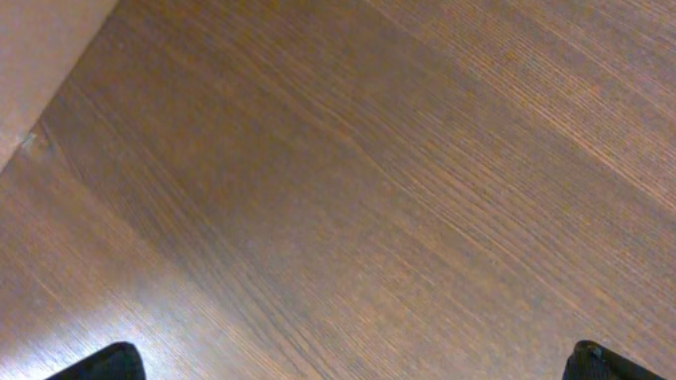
> Which of these two is further from the camera: pixel (55, 119), pixel (327, 141)?
Pixel (55, 119).
> which of pixel (39, 52) and pixel (344, 365) does the camera see from farther away
Pixel (39, 52).
> How much distance separates the camera from pixel (102, 110)? Roughly is fine.
42 cm.
> Give me the depth of pixel (24, 64). Roughly is fine.
39 cm.
> is pixel (159, 161) closer than 60 cm to the camera
Yes.
